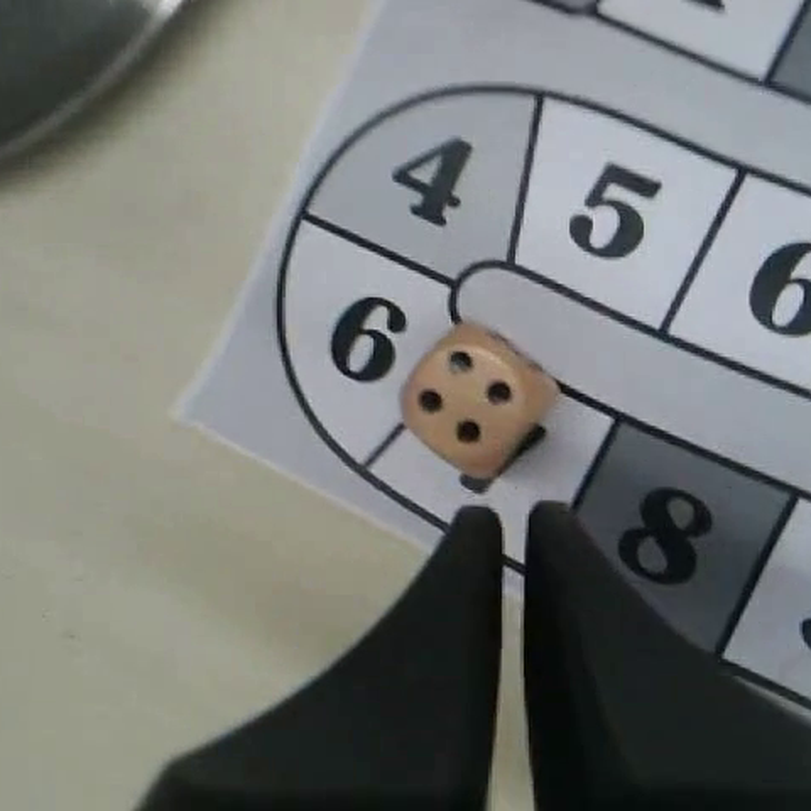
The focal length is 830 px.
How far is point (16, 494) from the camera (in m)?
0.242
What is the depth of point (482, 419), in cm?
18.6
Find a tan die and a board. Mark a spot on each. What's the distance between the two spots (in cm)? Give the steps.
Tan die: pixel (475, 396), depth ≈ 18.7 cm
Board: pixel (742, 215), depth ≈ 20.5 cm
Offset across the image ≈ 7.9 cm
Depth offset = 20.5 - 18.7 = 1.8 cm
Straight-line distance = sqrt(offset across the image^2 + depth offset^2) = sqrt(7.9^2 + 1.8^2) = 8.1 cm
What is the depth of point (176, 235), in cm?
23.5
